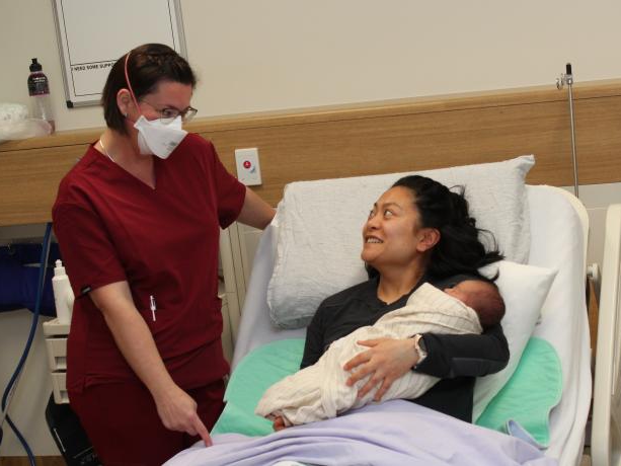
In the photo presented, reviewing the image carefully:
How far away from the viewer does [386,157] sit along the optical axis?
9.08 feet

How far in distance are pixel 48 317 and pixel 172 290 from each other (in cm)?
126

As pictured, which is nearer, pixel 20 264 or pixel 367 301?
pixel 367 301

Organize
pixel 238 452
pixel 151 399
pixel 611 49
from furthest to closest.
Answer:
pixel 611 49, pixel 151 399, pixel 238 452

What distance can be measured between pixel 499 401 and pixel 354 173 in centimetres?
102

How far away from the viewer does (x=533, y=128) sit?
8.74 feet

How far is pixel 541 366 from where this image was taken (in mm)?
2022

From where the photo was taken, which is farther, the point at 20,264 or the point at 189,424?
the point at 20,264

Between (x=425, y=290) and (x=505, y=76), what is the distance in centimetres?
107

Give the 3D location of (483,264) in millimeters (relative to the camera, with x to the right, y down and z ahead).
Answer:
(405, 75, 2122)

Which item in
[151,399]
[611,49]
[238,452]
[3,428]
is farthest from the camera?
[3,428]

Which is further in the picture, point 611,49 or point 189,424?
point 611,49

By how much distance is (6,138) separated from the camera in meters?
3.01

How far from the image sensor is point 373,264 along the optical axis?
2169 mm

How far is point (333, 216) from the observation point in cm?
237

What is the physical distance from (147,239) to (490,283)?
0.78m

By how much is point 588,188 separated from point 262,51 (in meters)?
1.12

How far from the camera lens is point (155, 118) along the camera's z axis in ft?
6.58

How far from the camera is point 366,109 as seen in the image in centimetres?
274

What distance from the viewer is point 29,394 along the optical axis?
3.32 m

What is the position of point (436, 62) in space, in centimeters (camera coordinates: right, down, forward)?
(39, -53, 285)

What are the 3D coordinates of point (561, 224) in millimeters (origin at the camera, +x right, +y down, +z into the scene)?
(620, -21, 2234)

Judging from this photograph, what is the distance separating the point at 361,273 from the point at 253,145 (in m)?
0.74
